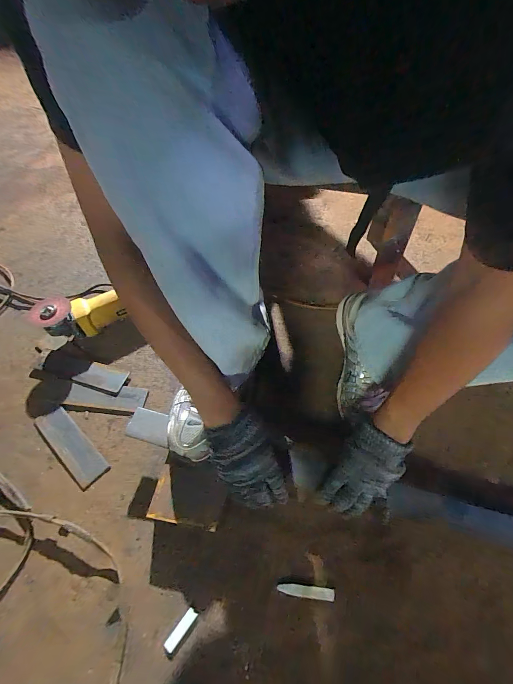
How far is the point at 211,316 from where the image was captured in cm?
30.9

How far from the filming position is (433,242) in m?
0.834

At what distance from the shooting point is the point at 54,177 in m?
1.143

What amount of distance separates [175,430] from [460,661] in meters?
0.462

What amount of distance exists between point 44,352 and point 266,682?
2.092 ft

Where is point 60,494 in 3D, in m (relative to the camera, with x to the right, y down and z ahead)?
(-0.305, 0.238, 0.475)

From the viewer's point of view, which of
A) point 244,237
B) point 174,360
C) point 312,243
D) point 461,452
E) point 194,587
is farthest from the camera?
point 312,243

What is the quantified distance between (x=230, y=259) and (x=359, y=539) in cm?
43.1

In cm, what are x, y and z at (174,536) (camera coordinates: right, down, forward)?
(-12.1, 28.7, 45.0)

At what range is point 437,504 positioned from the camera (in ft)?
1.521

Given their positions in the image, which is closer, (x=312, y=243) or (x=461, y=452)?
(x=461, y=452)

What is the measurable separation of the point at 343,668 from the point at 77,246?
100.8 cm

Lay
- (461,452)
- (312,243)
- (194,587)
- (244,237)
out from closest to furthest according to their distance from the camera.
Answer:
(244,237)
(194,587)
(461,452)
(312,243)

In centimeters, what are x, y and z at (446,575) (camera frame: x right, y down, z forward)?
(26.4, 32.5, 42.3)

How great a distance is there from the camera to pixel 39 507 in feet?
1.482

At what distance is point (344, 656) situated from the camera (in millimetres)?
377

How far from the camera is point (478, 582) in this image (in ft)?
1.368

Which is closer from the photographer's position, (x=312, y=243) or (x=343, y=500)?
(x=343, y=500)

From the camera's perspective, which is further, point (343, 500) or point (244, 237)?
point (343, 500)

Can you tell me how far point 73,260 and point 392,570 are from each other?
935 millimetres

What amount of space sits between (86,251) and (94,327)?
34.2 cm

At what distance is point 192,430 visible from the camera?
0.434 m

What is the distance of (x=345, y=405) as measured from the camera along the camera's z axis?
0.522 meters
